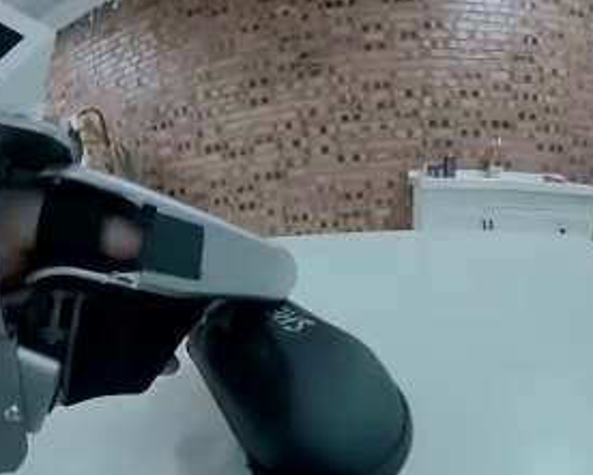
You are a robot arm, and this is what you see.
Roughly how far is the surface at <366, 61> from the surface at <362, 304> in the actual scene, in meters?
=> about 2.00 meters
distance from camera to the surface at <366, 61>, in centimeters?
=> about 192 centimeters
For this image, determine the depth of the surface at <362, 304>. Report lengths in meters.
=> about 0.30 meters
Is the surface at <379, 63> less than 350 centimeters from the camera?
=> yep
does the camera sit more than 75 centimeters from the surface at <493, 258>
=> nope
